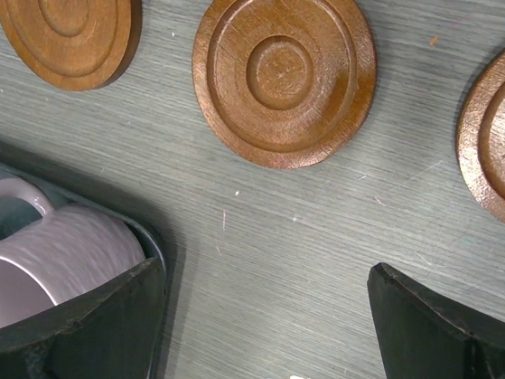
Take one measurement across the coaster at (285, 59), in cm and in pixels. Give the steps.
Real size: about 10.7 cm
Opposite edges: (194, 84), (375, 84)
Apparent size = 375 - 194 = 181 px
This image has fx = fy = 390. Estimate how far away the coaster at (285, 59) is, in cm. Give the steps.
Depth = focal length * real size / apparent size = 390 * 10.7 / 181 = 23.1 cm
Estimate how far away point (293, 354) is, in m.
0.314
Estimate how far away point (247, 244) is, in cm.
28.6
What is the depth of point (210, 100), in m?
0.240
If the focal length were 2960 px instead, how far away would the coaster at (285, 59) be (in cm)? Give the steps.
Depth = focal length * real size / apparent size = 2960 * 10.7 / 181 = 175.0 cm
